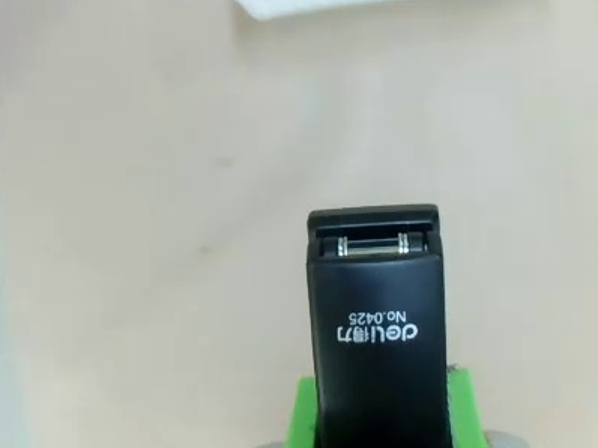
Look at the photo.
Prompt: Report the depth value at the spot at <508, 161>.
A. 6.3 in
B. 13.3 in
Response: B

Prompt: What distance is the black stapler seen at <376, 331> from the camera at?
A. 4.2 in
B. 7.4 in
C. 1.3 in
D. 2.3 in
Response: A

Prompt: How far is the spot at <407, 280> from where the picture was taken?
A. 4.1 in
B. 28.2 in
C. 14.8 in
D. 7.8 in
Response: A

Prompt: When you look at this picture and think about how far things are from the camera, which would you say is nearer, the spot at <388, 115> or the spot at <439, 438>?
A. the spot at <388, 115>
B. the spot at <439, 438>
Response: B

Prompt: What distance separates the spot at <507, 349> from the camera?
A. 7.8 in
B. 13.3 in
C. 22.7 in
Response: B

